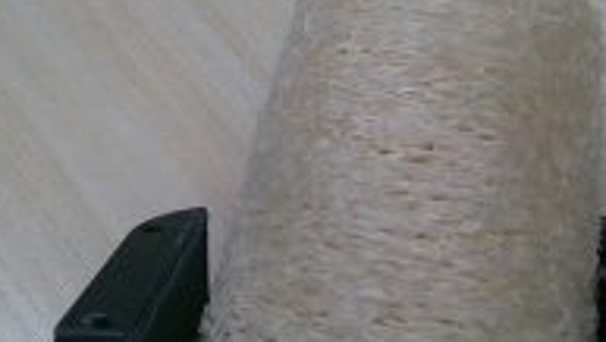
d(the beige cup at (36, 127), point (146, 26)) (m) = Not in frame
